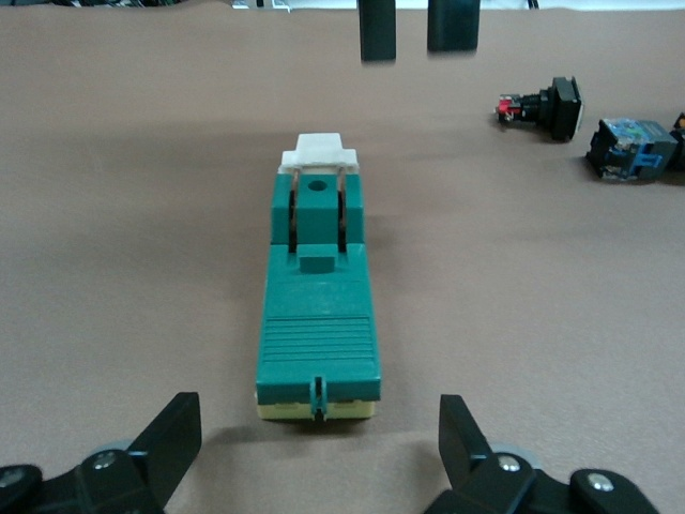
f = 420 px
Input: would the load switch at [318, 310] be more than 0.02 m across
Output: Yep
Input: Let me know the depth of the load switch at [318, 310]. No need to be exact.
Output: 0.16 m
